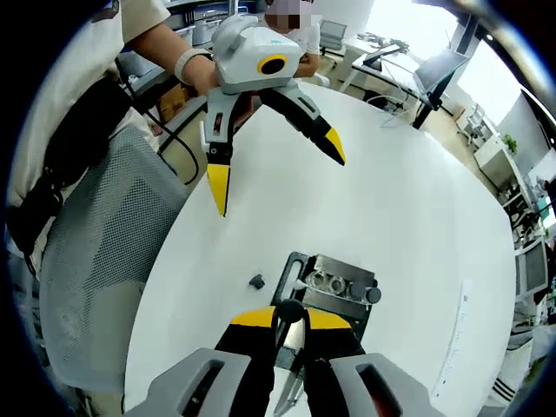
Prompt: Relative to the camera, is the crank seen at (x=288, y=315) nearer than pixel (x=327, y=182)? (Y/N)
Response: Y

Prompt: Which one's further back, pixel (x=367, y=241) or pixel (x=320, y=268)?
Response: pixel (x=367, y=241)

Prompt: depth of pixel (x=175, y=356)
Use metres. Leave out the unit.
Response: 0.163

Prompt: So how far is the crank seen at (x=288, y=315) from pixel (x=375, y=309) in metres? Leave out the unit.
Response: 0.174

